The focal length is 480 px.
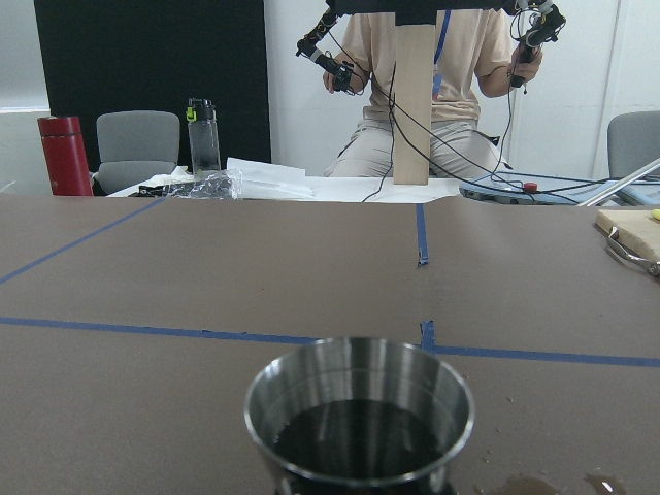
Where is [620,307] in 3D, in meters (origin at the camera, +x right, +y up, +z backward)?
(0.233, -0.046, -0.384)

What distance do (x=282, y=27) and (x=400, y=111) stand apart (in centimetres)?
145.3

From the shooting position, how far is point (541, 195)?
102.0 centimetres

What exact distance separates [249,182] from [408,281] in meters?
0.753

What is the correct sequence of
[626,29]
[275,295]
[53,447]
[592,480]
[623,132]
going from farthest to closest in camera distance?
[626,29] > [623,132] > [275,295] > [53,447] > [592,480]

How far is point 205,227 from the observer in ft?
2.020

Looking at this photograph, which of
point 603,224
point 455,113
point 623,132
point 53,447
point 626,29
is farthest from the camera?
point 626,29

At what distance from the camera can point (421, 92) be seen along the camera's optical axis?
122.0cm

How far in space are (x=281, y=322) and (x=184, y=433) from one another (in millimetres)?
130

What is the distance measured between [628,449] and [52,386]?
13.06 inches

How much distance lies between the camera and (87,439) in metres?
0.256

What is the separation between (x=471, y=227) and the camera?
1.937 feet

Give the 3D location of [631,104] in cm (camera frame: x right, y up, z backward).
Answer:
(147.6, 71.4, -234.1)

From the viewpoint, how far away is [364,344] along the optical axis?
124 mm

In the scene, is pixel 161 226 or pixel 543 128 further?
pixel 543 128

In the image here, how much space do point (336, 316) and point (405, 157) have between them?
0.952 metres

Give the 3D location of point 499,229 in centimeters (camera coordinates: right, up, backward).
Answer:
(20.4, 2.5, -57.9)

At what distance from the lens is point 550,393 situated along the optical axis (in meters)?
0.284

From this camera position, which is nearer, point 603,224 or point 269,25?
point 603,224

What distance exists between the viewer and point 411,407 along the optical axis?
120 mm

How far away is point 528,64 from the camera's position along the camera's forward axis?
1.254 meters

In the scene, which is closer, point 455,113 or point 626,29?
point 455,113

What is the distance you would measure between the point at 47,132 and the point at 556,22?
3.745 feet
